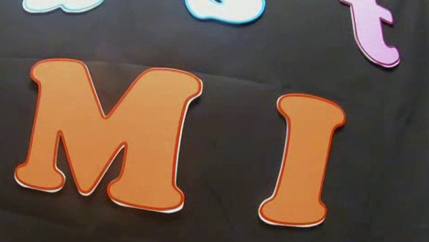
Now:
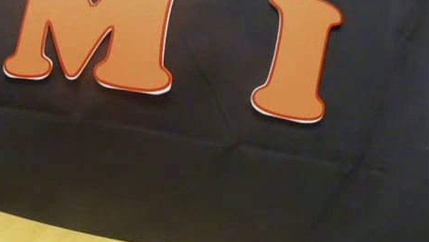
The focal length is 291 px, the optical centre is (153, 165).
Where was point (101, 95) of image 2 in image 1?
[115, 211]
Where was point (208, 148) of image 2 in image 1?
out of view
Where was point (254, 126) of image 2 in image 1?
[261, 236]
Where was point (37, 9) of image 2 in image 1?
[48, 115]
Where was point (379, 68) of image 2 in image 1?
[378, 160]
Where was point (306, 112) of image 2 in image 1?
[310, 217]
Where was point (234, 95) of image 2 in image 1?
[243, 209]
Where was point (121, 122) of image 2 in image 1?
[134, 234]
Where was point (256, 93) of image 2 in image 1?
[264, 206]
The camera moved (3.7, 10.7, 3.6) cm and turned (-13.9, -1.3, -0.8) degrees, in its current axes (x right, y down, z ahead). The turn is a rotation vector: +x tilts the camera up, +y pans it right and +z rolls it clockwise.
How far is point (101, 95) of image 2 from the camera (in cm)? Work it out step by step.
Match in image 1: (115, 211)
Lens distortion: too large to triangulate
Depth by eye ≈ 53.5 cm
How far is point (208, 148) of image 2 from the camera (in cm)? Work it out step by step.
Match in image 1: out of view, so can't triangulate
Depth by eye ≈ 54.4 cm
